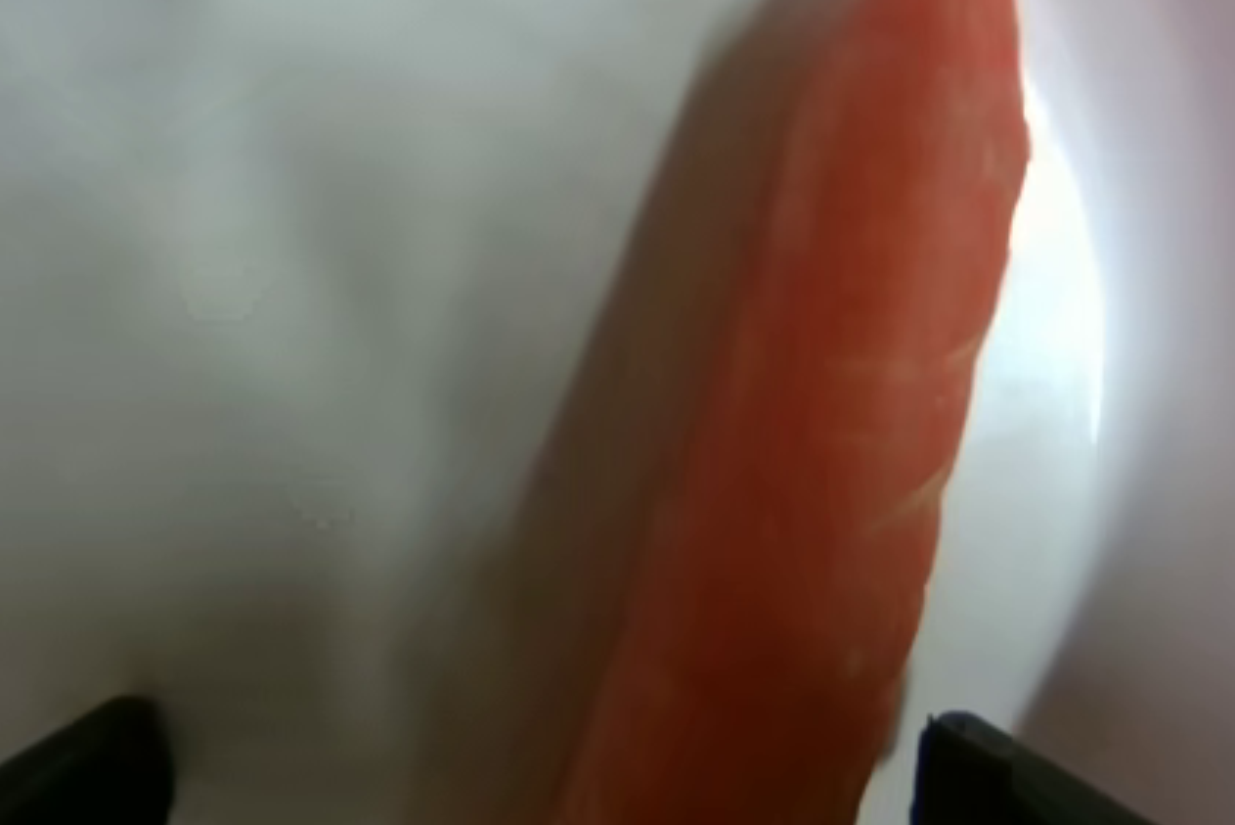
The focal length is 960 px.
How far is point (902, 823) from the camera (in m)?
0.107
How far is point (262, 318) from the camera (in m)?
0.082
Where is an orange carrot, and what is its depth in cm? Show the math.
Location: (740, 714)
Edge pixels: (701, 403), (942, 487)
Span in pixels = sqrt((942 - 701)^2 + (487 - 403)^2) = 255 px
Physical span: about 2.1 cm
Depth = focal length * physical span / span in pixels = 960 * 2.1 / 255 = 7.9 cm
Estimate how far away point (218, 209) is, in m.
0.078
